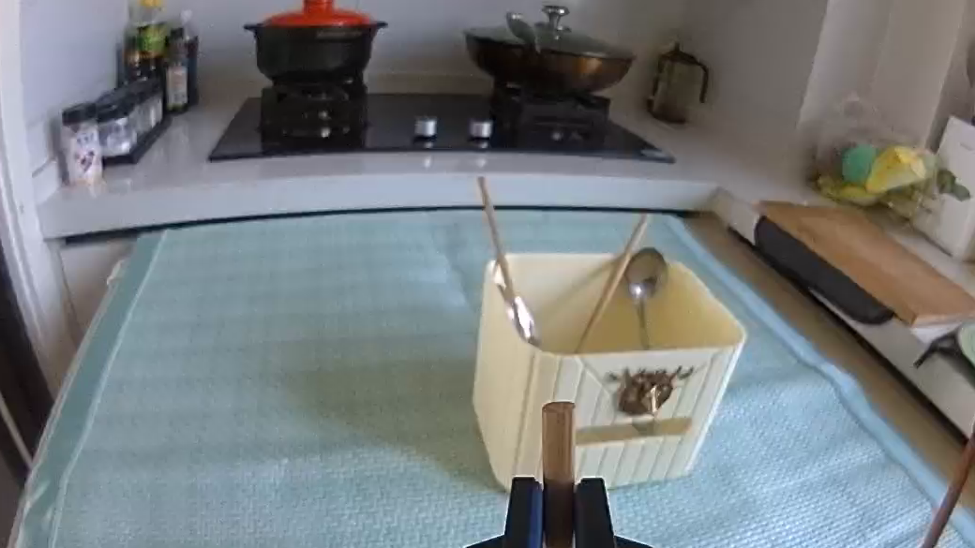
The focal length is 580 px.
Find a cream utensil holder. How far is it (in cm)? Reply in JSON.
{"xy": [642, 407], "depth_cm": 36.3}
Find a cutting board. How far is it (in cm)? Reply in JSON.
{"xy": [835, 233], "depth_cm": 74.5}
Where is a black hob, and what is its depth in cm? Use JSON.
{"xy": [382, 119], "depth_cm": 91.8}
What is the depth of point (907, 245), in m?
0.85
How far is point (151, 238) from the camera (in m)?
0.60
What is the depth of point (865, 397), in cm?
56.0
